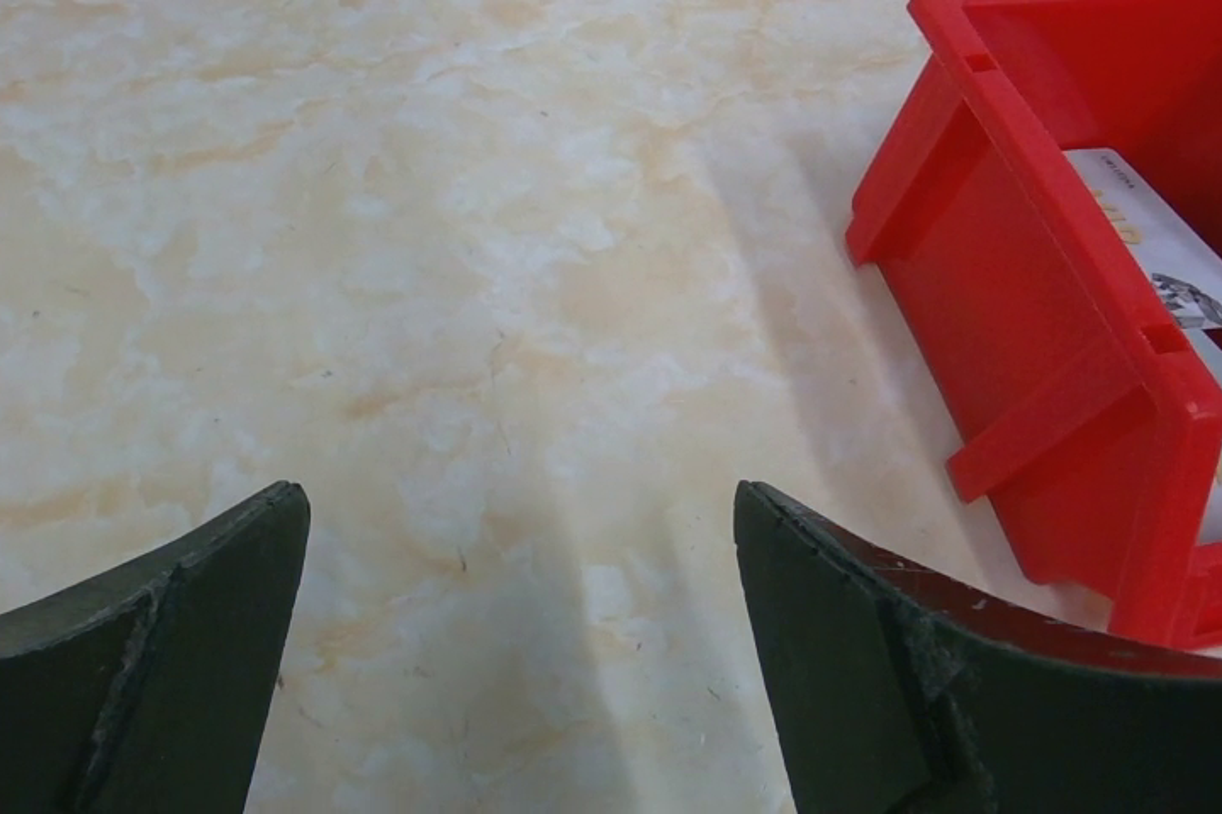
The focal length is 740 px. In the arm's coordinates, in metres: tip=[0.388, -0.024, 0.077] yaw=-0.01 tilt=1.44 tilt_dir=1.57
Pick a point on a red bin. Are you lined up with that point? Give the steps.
Red bin: at (1080, 389)
Going straight down, the gripper lands at: (524, 597)
Offset right in the picture ~ 0.129 m
Offset up in the picture ~ 0.029 m
Picture right, in the arm's axes = (cos(yaw), sin(yaw)) = (cos(-0.01), sin(-0.01)) = (1.000, -0.010)
Picture up, in the arm's axes = (-sin(yaw), cos(yaw)) = (0.010, 1.000)
Move = offset right * picture right + offset up * picture up = 0.129 * (1.000, -0.010) + 0.029 * (0.010, 1.000) = (0.129, 0.028) m
Target = tip + move = (0.388, -0.024) + (0.129, 0.028) = (0.517, 0.004) m
Distance to move = sqrt(0.129**2 + 0.028**2) = 0.132 m
Lined up (within 0.02 m)? 0.132 >= 0.02, so no
